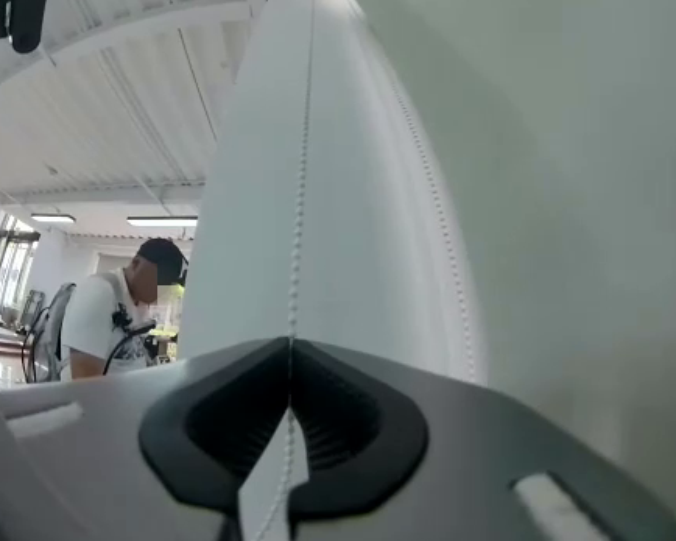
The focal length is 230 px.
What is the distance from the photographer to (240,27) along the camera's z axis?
0.860 metres

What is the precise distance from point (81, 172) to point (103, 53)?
1971mm

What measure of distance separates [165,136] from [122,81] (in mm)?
670

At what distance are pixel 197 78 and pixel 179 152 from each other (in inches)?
37.31

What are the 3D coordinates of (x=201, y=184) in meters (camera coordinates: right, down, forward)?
(-1.642, -1.017, 2.405)

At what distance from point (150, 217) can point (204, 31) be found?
8.324 ft

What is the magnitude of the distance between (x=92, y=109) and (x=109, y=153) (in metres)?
0.656

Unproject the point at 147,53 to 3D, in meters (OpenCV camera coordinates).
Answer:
(-1.219, -1.419, 0.815)

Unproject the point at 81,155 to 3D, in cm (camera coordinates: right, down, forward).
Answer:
(-285.1, -120.1, 146.2)

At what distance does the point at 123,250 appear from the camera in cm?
299.3

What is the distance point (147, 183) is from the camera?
2.189 metres

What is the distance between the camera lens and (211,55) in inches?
38.89

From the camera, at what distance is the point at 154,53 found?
32.98 inches

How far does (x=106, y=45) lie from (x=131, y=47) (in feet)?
0.730

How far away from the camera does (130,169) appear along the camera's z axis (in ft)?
6.202

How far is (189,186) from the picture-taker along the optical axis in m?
2.375

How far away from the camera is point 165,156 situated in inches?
72.48

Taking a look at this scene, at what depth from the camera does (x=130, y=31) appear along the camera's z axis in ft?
1.813
